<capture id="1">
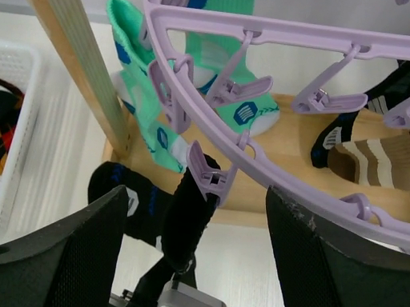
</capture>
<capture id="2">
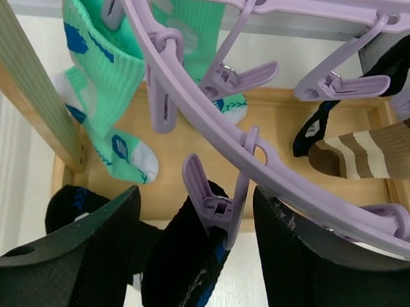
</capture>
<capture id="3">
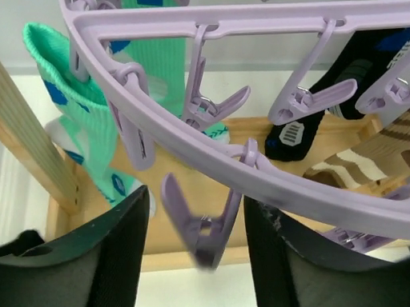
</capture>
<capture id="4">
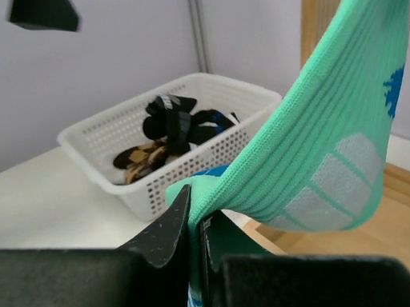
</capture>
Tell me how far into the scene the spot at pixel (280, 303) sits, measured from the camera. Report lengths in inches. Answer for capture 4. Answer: 1.2 inches.
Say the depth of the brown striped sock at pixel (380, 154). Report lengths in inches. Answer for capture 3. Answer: 15.6 inches.
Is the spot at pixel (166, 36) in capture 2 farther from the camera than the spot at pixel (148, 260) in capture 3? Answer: No.
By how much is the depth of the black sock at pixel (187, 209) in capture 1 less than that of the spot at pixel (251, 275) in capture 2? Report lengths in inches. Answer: 11.2 inches.
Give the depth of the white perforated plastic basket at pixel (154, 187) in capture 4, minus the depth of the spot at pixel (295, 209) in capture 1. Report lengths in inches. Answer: 12.9 inches.
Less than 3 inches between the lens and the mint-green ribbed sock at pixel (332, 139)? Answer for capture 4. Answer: No.
